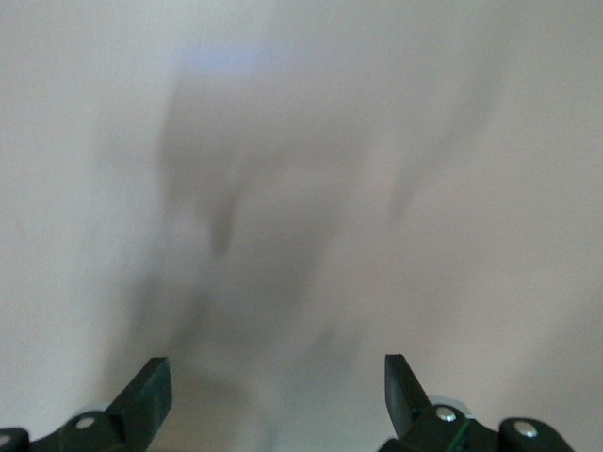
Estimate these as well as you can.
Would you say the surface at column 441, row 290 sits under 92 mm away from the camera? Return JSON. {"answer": false}
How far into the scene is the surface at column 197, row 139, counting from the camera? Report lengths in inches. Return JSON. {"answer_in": 6.5}
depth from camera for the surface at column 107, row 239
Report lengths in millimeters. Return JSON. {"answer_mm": 176}
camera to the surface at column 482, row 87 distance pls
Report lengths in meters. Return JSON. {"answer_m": 0.179}
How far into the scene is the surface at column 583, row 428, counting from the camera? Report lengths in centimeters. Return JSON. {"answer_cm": 32.4}
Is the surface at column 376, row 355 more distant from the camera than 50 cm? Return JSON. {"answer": false}
